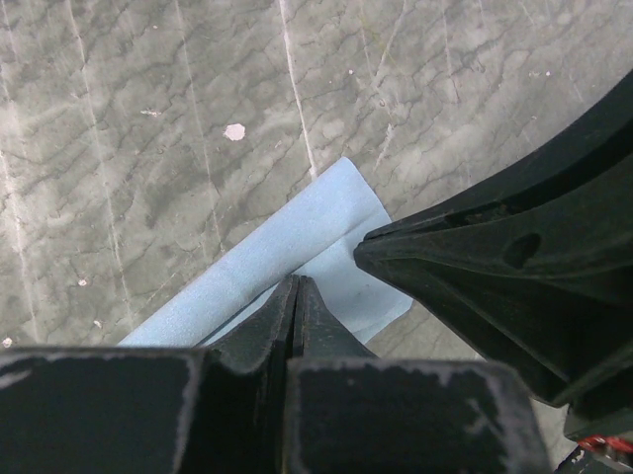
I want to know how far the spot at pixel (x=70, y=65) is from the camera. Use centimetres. 13.0 cm
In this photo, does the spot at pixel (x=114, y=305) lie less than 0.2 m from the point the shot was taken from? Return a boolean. True
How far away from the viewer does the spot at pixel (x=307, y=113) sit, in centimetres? 15.5 cm
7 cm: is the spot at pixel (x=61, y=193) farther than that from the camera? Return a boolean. True
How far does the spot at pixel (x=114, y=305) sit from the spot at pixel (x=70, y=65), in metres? 0.083 m
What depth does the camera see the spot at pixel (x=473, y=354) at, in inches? 7.1 in
